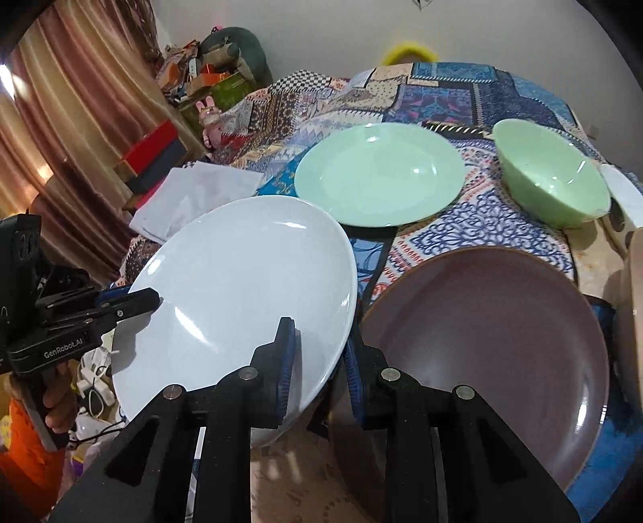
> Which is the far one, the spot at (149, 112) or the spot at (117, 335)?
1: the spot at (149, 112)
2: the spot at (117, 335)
1
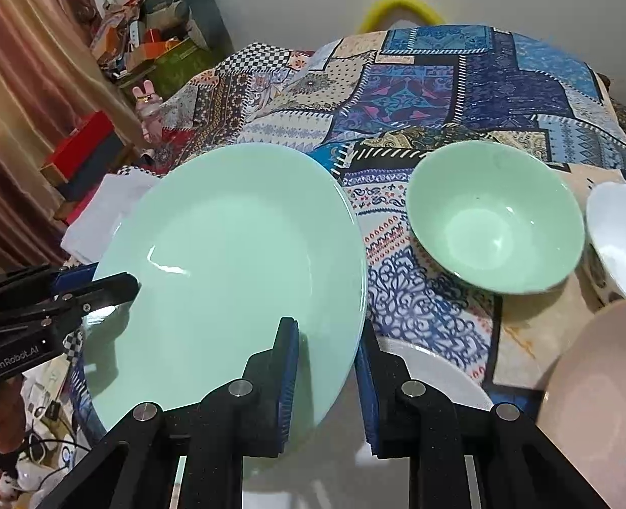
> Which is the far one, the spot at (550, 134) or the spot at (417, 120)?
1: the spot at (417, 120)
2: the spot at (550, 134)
1
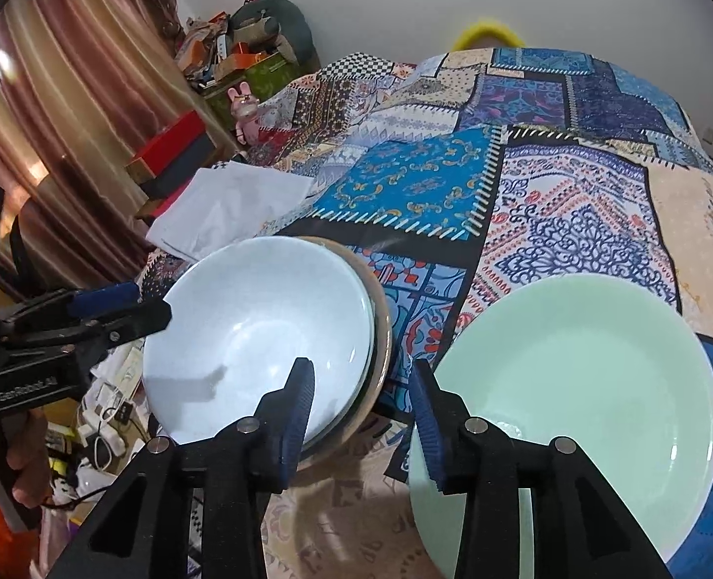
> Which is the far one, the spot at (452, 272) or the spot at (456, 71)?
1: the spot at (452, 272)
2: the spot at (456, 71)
2
